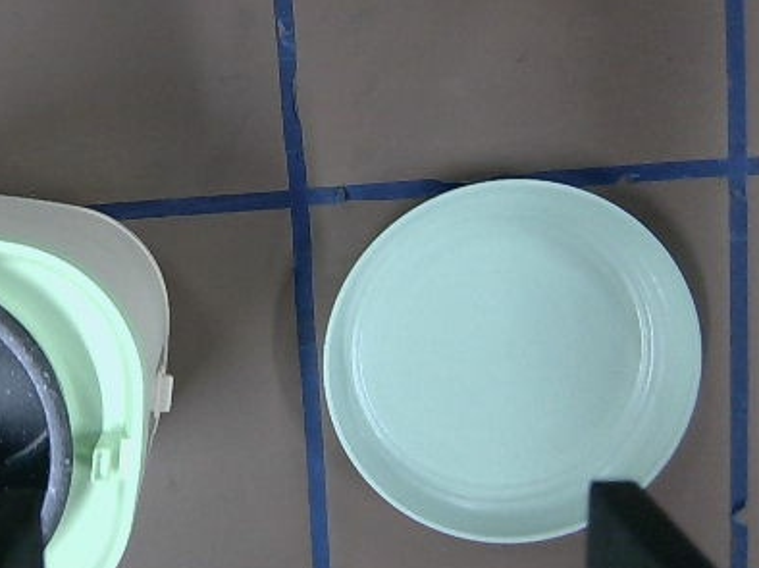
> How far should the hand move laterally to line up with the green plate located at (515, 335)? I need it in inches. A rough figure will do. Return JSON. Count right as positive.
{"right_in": 5}
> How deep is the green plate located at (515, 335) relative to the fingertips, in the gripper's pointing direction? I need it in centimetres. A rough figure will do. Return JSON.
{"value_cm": 33}
